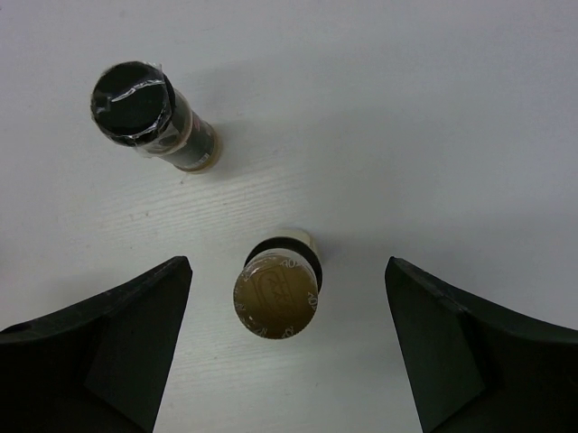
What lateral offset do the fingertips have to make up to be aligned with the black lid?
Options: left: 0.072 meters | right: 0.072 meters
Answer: left: 0.072 meters
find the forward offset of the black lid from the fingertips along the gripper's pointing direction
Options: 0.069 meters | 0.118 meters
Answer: 0.069 meters
